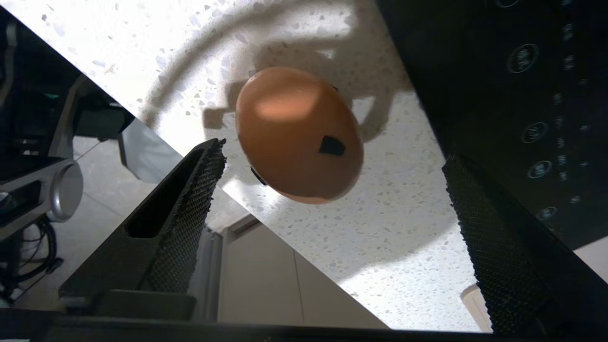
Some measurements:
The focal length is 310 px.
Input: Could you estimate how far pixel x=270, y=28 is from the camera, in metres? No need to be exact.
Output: roughly 0.11 metres
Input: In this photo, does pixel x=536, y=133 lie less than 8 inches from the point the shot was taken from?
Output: yes
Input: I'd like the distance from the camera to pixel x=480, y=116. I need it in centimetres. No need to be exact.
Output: roughly 14 centimetres
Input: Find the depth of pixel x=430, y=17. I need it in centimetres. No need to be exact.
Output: roughly 11 centimetres
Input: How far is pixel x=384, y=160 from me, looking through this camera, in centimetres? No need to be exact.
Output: roughly 16 centimetres
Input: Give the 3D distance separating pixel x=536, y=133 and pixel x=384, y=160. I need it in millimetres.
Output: roughly 77 millimetres
